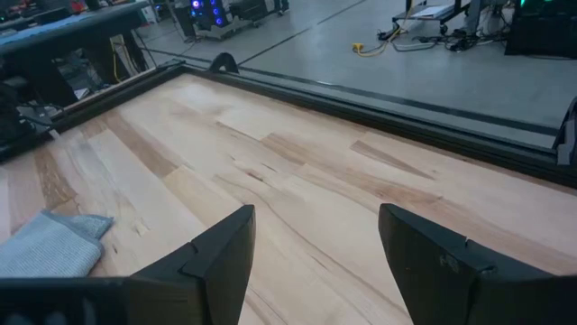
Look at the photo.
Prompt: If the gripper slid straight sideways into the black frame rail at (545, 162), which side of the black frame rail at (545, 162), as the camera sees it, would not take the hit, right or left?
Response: right

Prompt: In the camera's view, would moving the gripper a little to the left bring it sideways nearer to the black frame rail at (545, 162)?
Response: no

